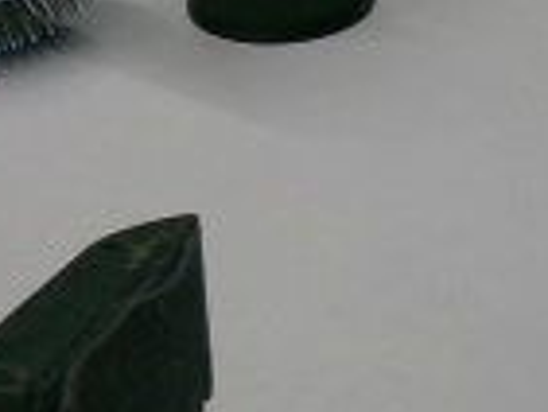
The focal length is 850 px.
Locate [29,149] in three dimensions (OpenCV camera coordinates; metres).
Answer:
(-0.081, -0.019, 0.314)

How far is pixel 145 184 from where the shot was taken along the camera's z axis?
0.949 feet

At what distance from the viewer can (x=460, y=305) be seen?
0.227m

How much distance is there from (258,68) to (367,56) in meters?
0.044

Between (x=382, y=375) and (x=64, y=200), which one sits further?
(x=64, y=200)

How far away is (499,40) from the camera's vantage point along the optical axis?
13.58 inches

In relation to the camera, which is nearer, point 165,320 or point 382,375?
point 165,320

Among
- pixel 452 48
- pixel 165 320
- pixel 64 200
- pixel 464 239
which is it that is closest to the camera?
pixel 165 320

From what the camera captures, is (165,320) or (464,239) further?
(464,239)

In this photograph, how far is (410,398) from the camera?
204 mm

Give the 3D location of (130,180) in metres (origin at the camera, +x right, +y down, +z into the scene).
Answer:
(-0.045, -0.008, 0.293)

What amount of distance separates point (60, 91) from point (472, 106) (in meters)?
0.156

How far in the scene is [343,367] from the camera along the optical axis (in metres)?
0.216

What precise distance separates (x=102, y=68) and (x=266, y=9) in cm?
6.8

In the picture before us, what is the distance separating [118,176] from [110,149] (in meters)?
0.017

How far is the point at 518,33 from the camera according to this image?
1.147 feet

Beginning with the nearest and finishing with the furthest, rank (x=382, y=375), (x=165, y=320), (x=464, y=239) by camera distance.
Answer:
(x=165, y=320) < (x=382, y=375) < (x=464, y=239)

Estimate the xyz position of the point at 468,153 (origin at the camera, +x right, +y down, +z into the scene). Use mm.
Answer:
(67, -18, 283)

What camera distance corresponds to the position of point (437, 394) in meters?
0.204

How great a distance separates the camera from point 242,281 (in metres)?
0.247

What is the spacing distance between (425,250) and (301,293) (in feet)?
0.127

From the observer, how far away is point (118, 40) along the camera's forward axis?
1.231 ft
